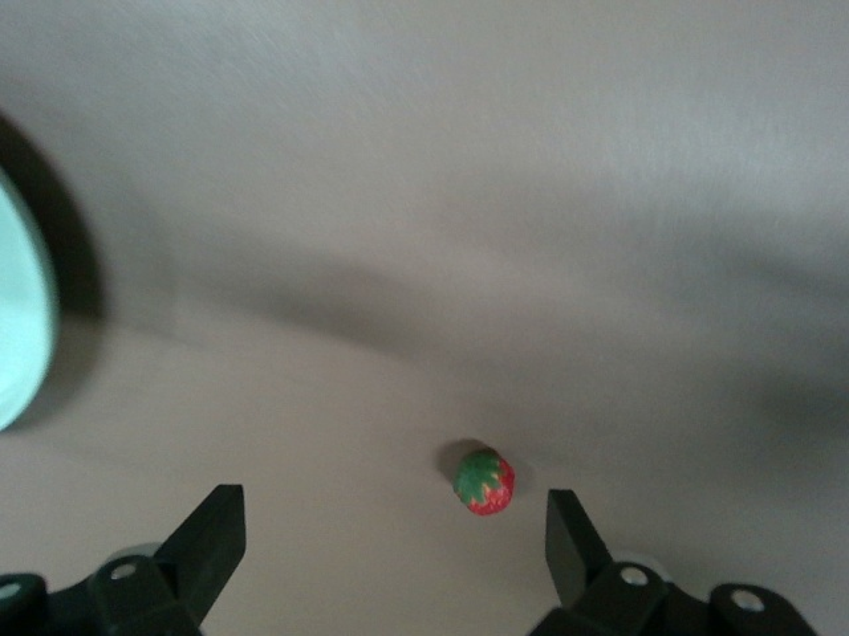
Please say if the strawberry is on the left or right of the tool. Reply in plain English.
From what I can see, right.
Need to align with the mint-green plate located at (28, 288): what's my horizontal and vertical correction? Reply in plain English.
7.3in to the left and 2.8in up in the gripper frame.
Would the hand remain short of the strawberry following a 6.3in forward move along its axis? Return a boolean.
false
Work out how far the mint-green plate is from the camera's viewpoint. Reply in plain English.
Depth: 9.9in.
